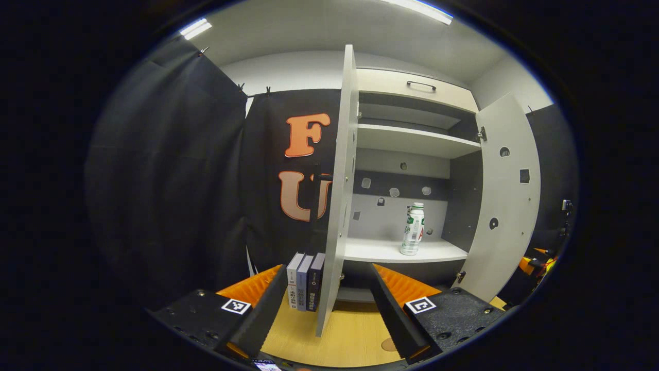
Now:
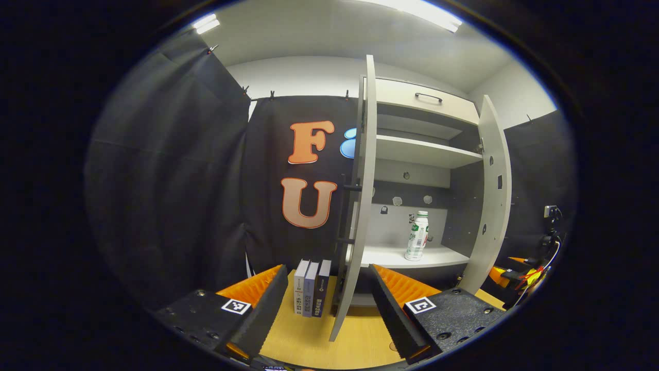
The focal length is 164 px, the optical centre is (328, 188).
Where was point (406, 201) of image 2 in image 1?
[404, 193]
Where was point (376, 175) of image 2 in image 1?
[372, 167]
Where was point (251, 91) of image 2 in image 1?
[247, 88]
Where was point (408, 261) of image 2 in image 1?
[403, 256]
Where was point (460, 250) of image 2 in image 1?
[460, 244]
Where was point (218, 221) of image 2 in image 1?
[218, 216]
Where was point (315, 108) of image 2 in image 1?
[311, 101]
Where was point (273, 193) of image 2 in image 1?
[271, 187]
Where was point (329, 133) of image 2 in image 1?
[325, 125]
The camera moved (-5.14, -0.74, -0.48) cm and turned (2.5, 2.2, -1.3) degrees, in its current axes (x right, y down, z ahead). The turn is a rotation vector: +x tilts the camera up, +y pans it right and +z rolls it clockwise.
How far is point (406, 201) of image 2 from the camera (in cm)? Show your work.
Match in image 1: (404, 193)
Lens distortion: too large to triangulate
Depth ≈ 71.6 cm
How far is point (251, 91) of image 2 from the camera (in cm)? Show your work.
Match in image 1: (247, 88)
Lens distortion: too large to triangulate
Depth ≈ 105.9 cm
